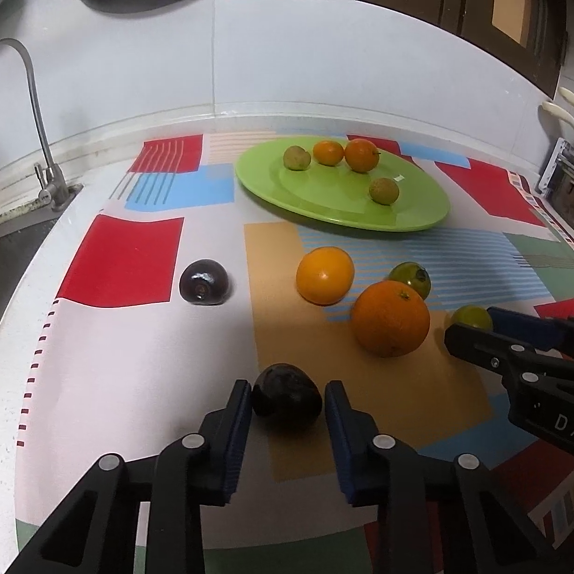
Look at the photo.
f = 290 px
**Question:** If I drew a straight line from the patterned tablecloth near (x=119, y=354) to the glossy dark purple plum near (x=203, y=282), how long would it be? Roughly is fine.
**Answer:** 6 centimeters

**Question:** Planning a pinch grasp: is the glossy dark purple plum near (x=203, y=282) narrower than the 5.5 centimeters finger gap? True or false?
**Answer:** True

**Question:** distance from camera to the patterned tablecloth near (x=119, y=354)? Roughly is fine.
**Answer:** 13 centimeters

